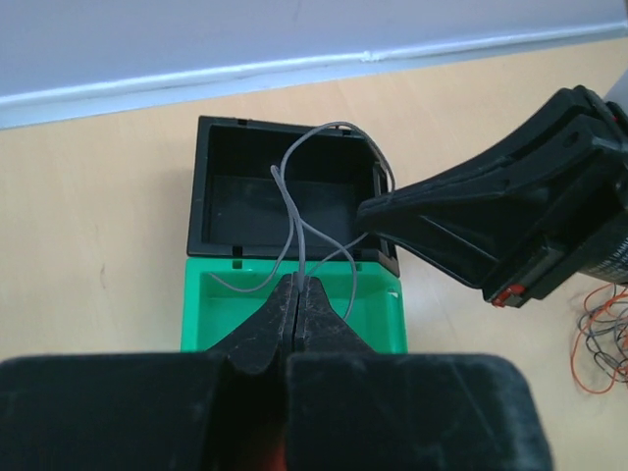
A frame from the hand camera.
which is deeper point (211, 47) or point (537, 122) Point (211, 47).
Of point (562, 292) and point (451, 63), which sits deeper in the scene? Point (451, 63).
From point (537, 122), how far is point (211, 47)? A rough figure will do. 0.33 m.
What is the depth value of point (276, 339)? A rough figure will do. 0.09 m.
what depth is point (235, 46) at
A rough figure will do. 0.40 m.
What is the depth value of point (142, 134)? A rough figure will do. 0.37 m.
